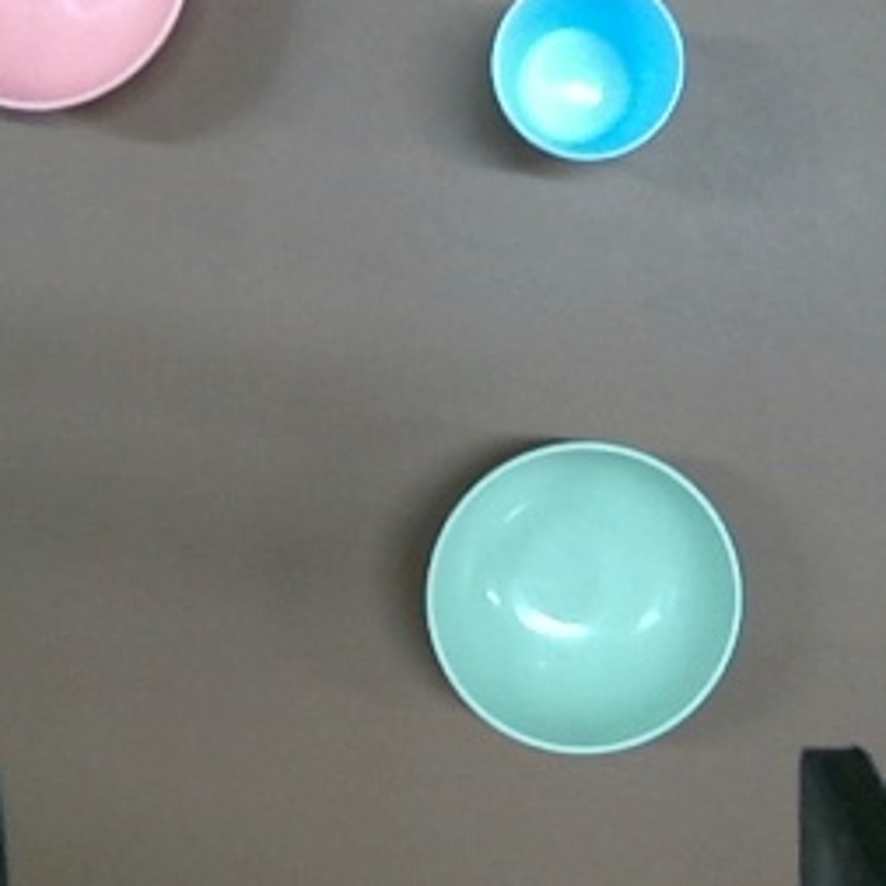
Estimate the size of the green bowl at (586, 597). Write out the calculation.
Real size ≈ 14.3 cm
Edges: (425, 598), (744, 598)
Apparent size = 744 - 425 = 319 px
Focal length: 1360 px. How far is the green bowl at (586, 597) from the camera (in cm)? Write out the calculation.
Depth = focal length × real size / apparent size = 1360 × 14.3 / 319 = 61.0 cm
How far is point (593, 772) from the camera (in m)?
0.63
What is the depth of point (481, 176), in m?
0.63
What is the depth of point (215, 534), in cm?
63.0
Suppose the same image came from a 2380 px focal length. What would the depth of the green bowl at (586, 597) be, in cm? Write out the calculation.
Depth = focal length × real size / apparent size = 2380 × 14.3 / 319 = 106.7 cm
